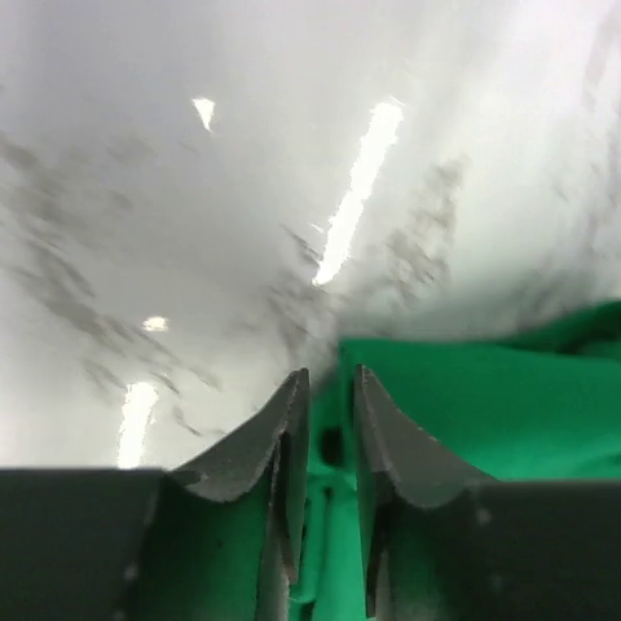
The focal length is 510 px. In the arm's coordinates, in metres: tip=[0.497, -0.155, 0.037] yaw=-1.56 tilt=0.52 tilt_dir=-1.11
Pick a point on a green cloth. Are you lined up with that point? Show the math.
Green cloth: at (550, 401)
Going straight down, the gripper lands at: (304, 342)
Offset right in the picture: about 0.069 m
Offset up in the picture: about -0.020 m
Picture right, in the arm's axes = (cos(yaw), sin(yaw)) = (cos(-1.56), sin(-1.56)) = (0.011, -1.000)
Picture up, in the arm's axes = (-sin(yaw), cos(yaw)) = (1.000, 0.011)
Move = offset right * picture right + offset up * picture up = 0.069 * (0.011, -1.000) + (-0.020) * (1.000, 0.011) = (-0.019, -0.069) m
Goal = tip + move = (0.497, -0.155) + (-0.019, -0.069) = (0.478, -0.224) m
Distance to move = sqrt((-0.019)^2 + (-0.069)^2) = 0.072 m
Lined up (within 0.02 m)? 0.072 >= 0.02, so no
